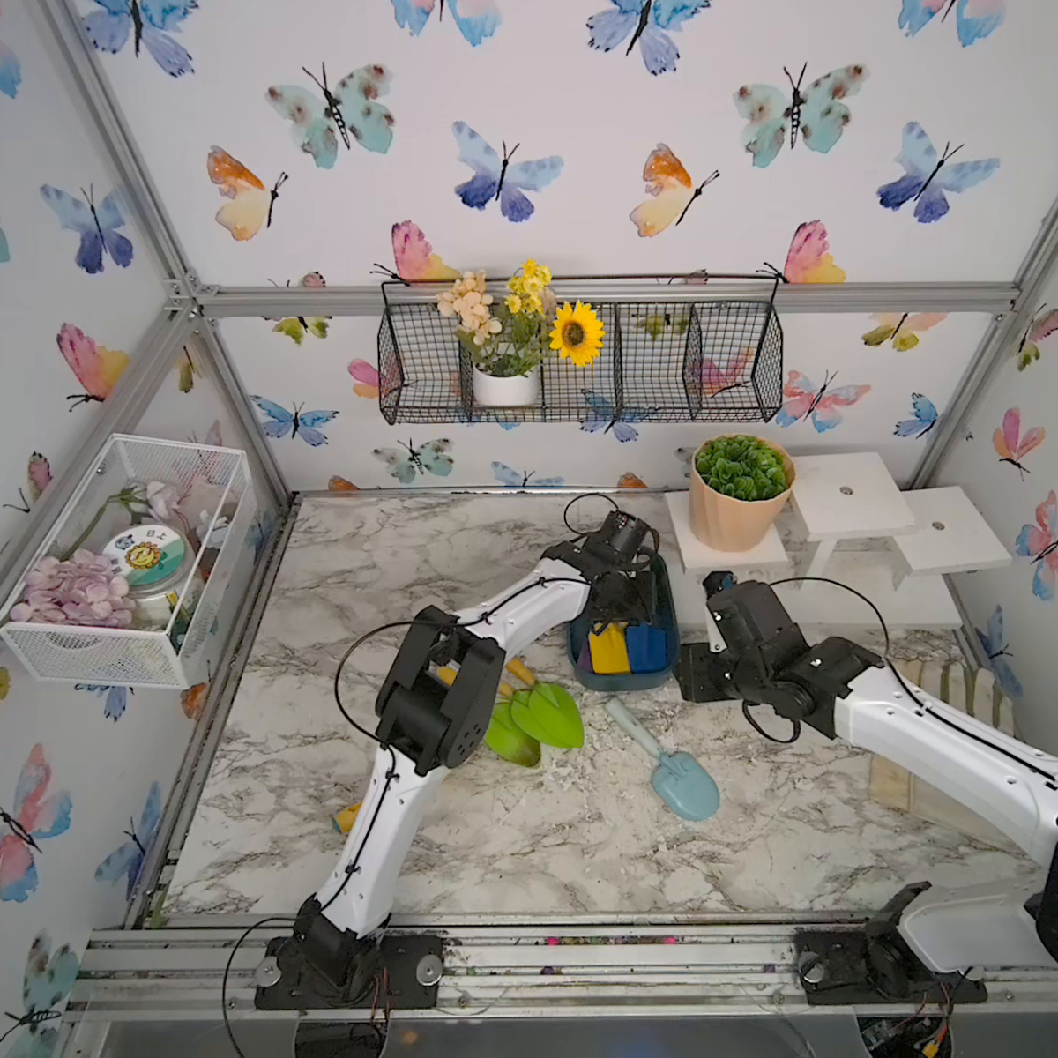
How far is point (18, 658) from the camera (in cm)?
62.3
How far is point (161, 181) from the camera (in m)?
0.851
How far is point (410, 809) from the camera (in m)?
0.616
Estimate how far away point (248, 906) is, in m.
0.800
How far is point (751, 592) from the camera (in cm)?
64.9
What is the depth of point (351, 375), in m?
1.076
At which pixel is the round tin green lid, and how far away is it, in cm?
(156, 562), 66.4 cm
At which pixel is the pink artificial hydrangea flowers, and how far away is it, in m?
(83, 587), 0.609 m
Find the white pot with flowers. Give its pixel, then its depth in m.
(517, 323), 0.874 m
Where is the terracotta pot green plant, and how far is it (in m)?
(741, 483), 0.852 m
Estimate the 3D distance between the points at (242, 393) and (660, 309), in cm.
67.8
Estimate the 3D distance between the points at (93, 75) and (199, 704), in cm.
80.8
